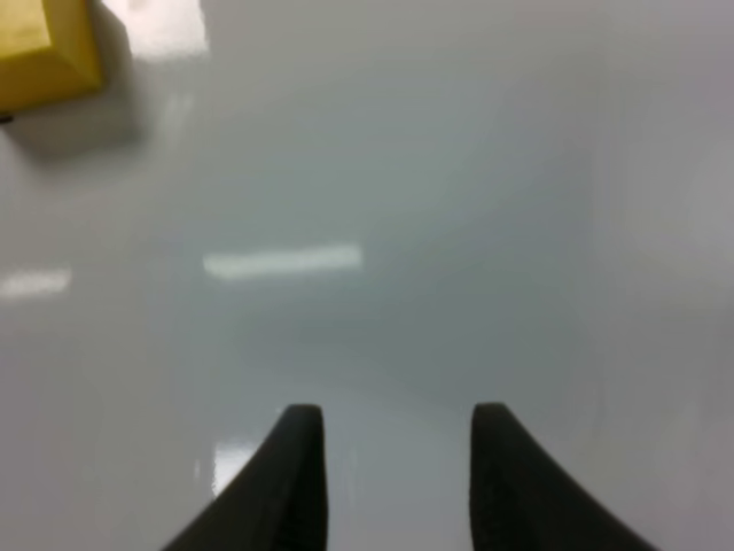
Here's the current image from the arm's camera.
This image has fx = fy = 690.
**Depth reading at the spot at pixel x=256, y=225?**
25 centimetres.

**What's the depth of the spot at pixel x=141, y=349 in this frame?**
25 centimetres.

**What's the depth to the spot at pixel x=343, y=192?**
25 centimetres.

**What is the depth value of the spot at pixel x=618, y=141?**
26 centimetres.

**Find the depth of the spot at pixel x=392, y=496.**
25 centimetres.

